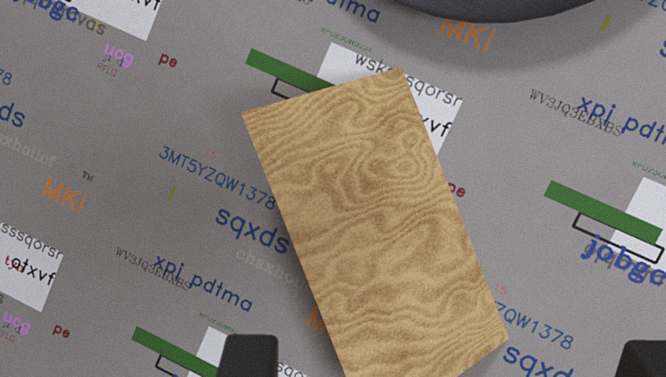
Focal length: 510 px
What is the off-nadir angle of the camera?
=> 9°
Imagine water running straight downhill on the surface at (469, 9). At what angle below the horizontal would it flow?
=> 21°
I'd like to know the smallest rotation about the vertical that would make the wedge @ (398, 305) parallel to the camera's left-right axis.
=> 68°
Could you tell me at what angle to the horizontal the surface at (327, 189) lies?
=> 38°
